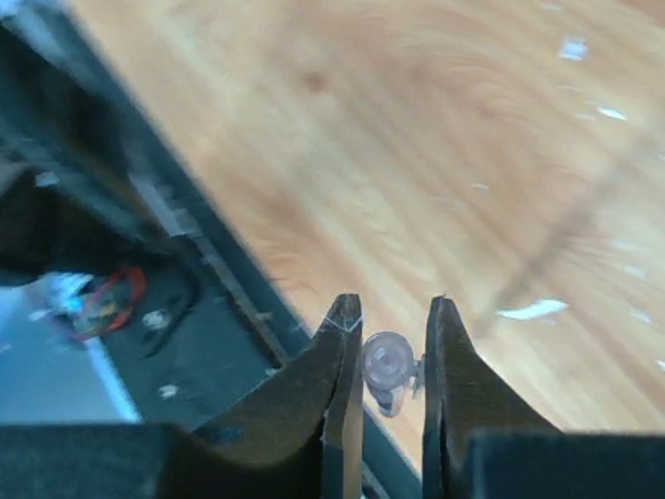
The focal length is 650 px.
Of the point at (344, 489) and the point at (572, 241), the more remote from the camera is the point at (572, 241).
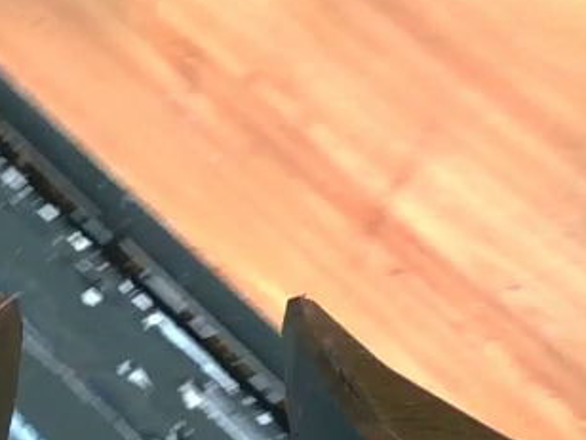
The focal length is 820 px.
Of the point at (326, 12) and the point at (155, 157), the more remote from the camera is the point at (155, 157).
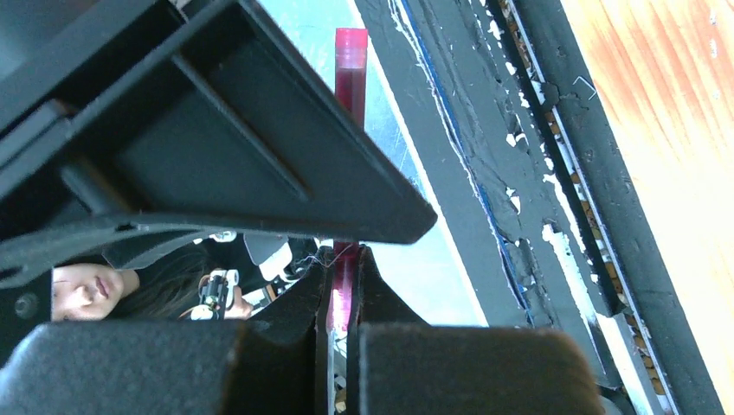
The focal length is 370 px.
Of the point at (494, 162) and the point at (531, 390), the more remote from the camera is the point at (494, 162).
